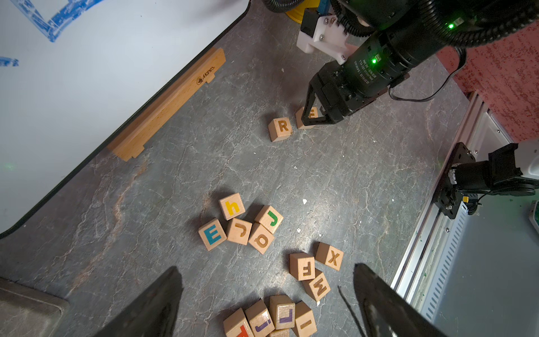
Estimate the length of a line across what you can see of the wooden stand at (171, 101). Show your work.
Real span ≈ 18.9 cm
Endpoints: (117, 155), (223, 52)
Apparent span = √((223 − 117)² + (155 − 52)²) = 148 px
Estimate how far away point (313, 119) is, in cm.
30.3
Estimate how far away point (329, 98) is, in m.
0.25
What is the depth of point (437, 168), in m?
0.48
